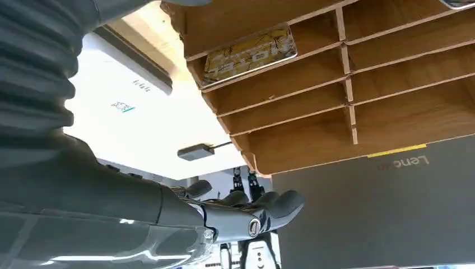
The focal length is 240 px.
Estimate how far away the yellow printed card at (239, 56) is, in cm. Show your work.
Actual size ≈ 5.4 cm
Opposite edges: (203, 69), (292, 39)
Apparent size = √((292 - 203)² + (69 - 39)²) = 94 px
Distance = focal length × actual size / apparent size = 240 × 5.4 / 94 = 13.8 cm
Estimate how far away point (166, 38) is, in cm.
25.0
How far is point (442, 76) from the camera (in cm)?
16.9
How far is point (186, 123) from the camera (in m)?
0.433
